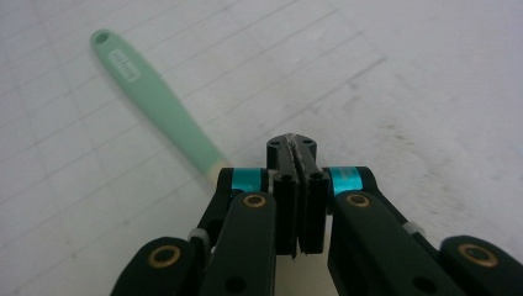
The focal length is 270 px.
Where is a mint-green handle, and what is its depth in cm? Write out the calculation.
Pixel: (135, 75)
Edges: (143, 112), (169, 89)
Size in the image = sqrt((169 - 143)**2 + (112 - 89)**2) = 35 px
Physical size ~ 1.7 cm
Depth = focal length * physical size / size in the image = 270 * 1.7 / 35 = 13.1 cm
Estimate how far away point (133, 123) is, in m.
0.129
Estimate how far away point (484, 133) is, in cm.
11.6
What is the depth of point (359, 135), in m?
0.120
